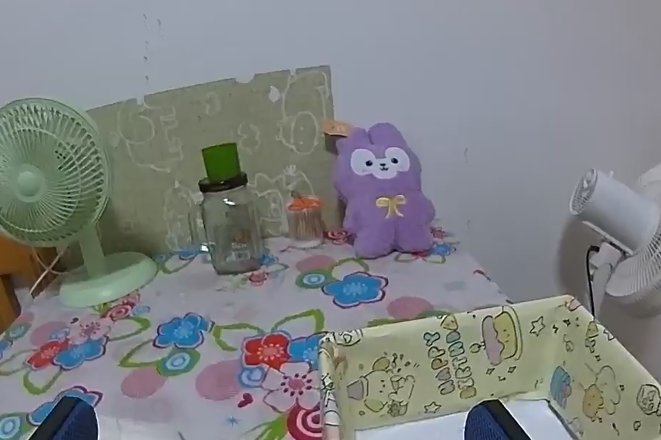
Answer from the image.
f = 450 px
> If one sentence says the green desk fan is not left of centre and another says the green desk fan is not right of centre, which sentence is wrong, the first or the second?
the first
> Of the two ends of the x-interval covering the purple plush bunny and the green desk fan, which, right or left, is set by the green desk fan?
left
